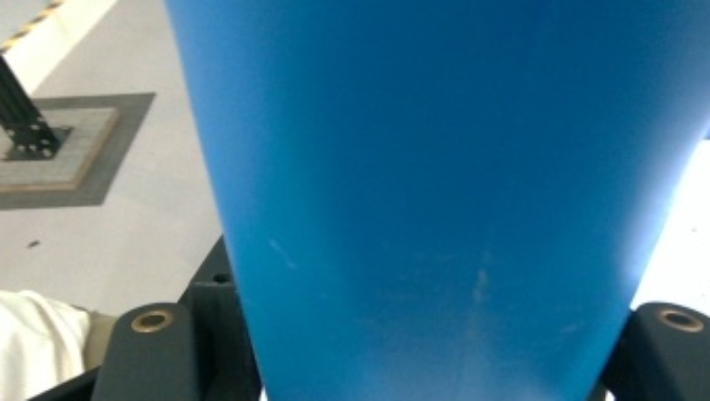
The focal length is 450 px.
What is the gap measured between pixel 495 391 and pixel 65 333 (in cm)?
42.3

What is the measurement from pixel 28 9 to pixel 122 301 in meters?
2.174

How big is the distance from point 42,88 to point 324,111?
90.94 inches

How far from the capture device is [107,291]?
3.754 ft

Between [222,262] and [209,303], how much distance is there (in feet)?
0.044

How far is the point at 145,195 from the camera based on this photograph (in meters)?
1.390

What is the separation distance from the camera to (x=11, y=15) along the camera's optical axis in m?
2.362

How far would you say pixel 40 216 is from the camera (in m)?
1.343

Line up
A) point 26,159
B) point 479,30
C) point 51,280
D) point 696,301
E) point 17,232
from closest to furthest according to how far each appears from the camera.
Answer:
point 479,30
point 696,301
point 51,280
point 17,232
point 26,159

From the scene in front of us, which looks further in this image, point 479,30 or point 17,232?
point 17,232

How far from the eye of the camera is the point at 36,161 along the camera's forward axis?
4.952 feet

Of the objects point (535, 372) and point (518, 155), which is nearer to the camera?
point (518, 155)

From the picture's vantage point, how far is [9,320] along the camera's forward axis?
13.83 inches

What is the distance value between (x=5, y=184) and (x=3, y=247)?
286 millimetres

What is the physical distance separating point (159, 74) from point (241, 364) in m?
2.101

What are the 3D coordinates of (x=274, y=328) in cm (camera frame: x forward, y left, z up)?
(6.2, 1.1, -1.8)

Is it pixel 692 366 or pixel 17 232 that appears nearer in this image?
pixel 692 366

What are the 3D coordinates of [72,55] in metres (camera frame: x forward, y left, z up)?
(2.089, 1.320, 0.677)

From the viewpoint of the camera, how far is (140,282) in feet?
3.795

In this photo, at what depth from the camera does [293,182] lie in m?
0.046

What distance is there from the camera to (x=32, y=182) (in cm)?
143.4

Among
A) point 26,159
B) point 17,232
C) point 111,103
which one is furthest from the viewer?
point 111,103

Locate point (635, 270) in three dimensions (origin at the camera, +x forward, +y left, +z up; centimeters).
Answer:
(5.7, -3.5, -0.9)
